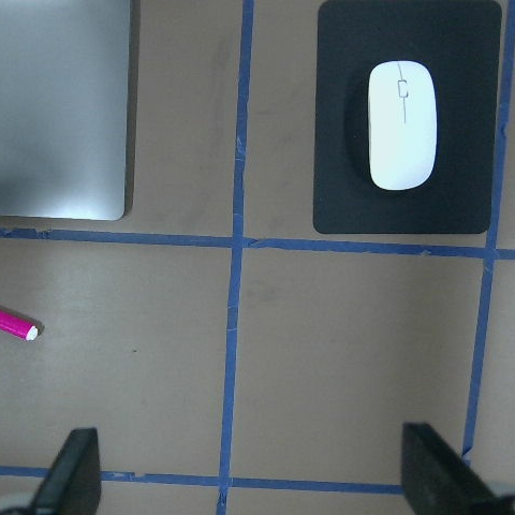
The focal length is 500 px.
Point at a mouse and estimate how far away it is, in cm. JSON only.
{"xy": [402, 124], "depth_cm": 43.3}
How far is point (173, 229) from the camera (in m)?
0.47
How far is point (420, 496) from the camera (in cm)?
13.3
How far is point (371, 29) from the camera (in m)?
0.45
